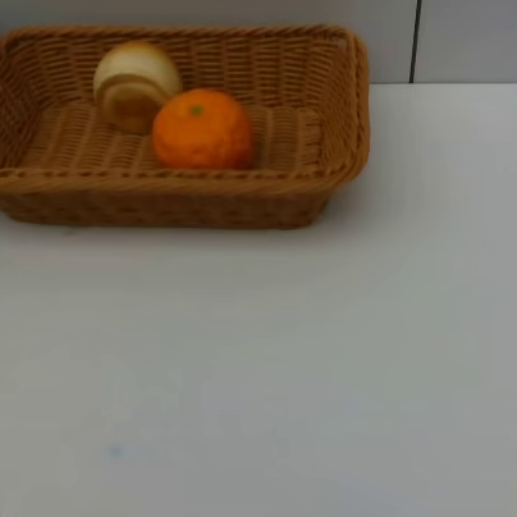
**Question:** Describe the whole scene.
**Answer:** A rectangular brown woven basket sits on a white surface near a pale wall or panel. Inside it are a bright orange, round citrus-like fruit and a rounded cream and brown object. The rest of the surface is mostly bare.

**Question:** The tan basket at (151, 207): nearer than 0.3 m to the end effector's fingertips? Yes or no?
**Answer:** no

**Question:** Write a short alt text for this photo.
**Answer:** A brown woven basket holding an orange fruit and a pale rounded object sits on a white surface.

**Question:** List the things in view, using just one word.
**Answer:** Basket

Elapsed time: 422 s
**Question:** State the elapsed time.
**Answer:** 422 seconds

